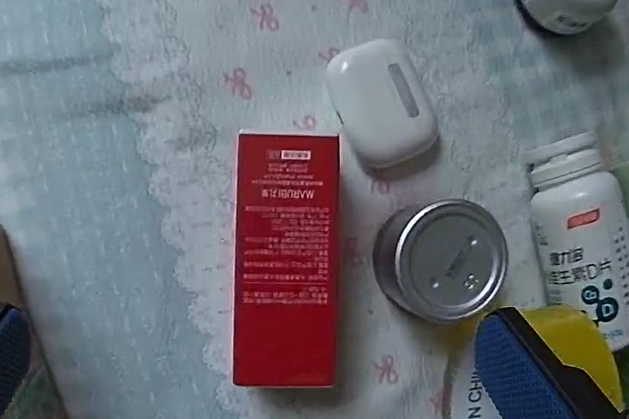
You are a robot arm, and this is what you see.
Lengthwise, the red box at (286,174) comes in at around four inches.
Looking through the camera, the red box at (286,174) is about eight inches away.
